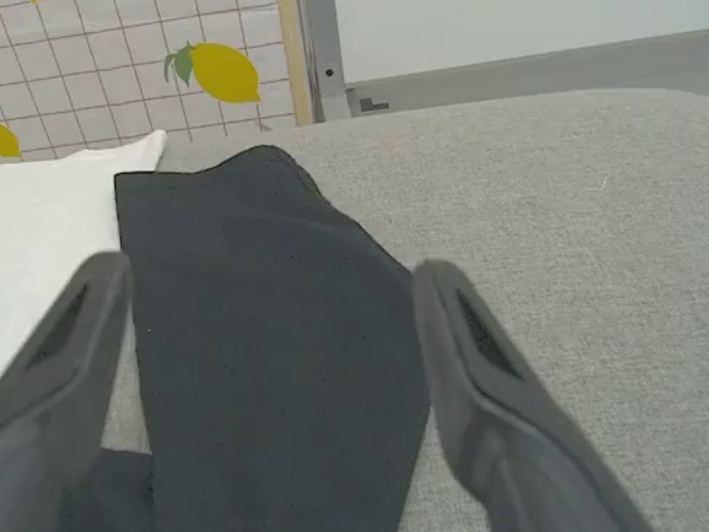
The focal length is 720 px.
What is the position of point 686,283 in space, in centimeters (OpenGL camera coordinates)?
(12.9, -0.6, -30.3)

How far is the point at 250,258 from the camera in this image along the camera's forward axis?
1.010ft

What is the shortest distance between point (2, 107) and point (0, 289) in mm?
642

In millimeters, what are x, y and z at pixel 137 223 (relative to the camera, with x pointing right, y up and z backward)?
(-104, 20, -333)

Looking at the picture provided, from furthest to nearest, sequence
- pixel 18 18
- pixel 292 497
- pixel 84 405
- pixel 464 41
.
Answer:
pixel 464 41 → pixel 18 18 → pixel 292 497 → pixel 84 405

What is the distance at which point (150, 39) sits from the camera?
0.805 metres

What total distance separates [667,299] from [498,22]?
803 mm

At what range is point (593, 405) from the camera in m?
0.256

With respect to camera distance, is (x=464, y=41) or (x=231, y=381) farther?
(x=464, y=41)

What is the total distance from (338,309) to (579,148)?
0.578 feet

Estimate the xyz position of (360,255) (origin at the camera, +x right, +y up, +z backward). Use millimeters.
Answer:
(2, 4, -304)

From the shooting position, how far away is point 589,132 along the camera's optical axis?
400 mm

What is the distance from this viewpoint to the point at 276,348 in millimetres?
268

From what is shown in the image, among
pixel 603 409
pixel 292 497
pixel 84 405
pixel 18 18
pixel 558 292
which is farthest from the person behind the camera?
pixel 18 18

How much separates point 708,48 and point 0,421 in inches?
46.75

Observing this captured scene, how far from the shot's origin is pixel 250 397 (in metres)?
0.251

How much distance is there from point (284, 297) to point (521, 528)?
217 millimetres

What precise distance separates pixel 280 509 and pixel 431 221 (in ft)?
0.527

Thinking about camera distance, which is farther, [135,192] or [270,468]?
[135,192]

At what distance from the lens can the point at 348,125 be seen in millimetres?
427

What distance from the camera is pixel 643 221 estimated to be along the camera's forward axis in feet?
1.095

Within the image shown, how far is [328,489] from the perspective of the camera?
226mm

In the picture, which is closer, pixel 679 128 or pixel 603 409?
pixel 603 409
